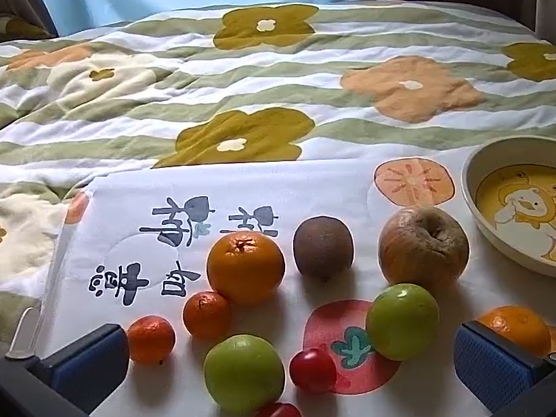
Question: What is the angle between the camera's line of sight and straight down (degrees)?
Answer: 49

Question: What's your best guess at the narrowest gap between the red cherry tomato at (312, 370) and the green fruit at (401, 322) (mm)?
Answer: 31

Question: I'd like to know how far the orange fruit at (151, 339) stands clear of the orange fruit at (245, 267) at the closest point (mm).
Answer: 44

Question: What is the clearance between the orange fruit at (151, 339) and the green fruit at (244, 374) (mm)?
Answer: 46

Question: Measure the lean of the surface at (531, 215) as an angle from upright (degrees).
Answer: 89

